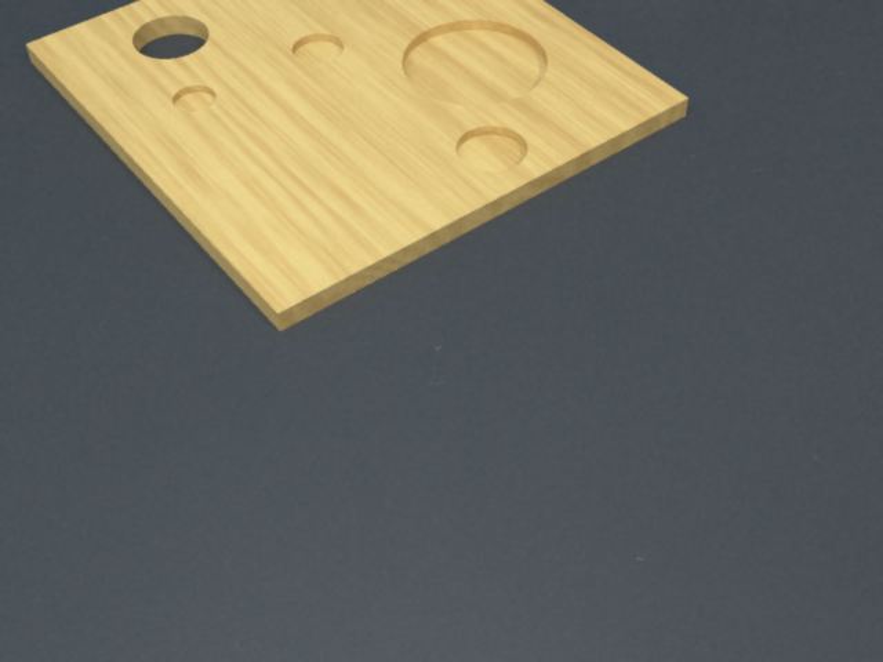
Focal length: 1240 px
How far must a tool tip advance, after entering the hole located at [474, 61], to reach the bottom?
5 millimetres
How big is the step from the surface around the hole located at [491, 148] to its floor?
4 millimetres
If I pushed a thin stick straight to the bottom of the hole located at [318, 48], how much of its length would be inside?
4 millimetres
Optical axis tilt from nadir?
43 degrees
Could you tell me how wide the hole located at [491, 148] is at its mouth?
25 millimetres
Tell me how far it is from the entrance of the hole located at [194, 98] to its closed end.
3 millimetres
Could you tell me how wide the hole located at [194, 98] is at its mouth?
16 millimetres
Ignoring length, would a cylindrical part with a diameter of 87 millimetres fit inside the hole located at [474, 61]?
no
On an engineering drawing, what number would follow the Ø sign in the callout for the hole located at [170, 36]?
29 millimetres
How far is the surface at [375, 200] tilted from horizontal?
0 degrees
